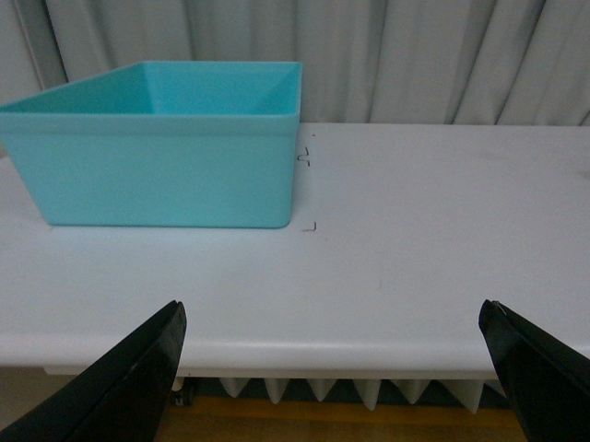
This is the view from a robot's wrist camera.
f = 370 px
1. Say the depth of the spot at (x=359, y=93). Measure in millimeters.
604
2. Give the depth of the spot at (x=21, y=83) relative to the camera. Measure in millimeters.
537
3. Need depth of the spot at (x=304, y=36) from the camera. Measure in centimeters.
56.0
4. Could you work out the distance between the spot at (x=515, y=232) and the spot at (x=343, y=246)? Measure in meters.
0.192
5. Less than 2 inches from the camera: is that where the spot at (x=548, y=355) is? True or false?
False
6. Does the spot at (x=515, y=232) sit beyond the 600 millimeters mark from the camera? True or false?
False
